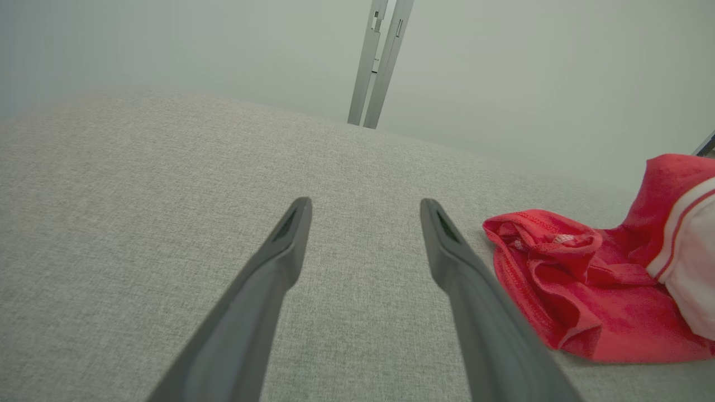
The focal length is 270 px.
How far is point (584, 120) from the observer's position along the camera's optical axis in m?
0.720

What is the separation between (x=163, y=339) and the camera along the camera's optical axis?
0.474 feet

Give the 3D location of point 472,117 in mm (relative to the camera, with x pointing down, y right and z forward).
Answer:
(-187, 307, 720)

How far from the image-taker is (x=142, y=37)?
1.946 feet

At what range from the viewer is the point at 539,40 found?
0.608 m

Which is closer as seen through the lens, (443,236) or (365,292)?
(443,236)

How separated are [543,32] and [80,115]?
32.98 inches

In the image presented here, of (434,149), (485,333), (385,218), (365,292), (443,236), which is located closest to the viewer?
(485,333)

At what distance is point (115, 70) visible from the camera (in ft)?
2.061

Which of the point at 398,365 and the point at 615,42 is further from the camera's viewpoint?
the point at 615,42

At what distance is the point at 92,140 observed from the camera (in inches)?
10.24

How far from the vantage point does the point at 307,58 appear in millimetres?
632

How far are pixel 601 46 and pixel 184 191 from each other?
0.879m

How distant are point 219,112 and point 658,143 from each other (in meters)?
1.143

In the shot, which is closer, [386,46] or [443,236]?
[443,236]

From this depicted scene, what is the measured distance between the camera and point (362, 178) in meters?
0.299

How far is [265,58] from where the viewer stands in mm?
629

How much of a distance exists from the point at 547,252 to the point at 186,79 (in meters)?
0.778

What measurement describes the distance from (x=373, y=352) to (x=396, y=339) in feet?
0.058

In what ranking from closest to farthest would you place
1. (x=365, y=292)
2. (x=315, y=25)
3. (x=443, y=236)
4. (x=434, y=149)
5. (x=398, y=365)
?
(x=443, y=236) < (x=398, y=365) < (x=365, y=292) < (x=434, y=149) < (x=315, y=25)

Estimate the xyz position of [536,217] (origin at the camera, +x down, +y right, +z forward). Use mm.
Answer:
(26, 154, 231)

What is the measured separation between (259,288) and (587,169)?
1.038 meters

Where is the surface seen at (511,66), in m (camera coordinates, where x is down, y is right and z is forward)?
(-0.290, 0.369, 0.642)
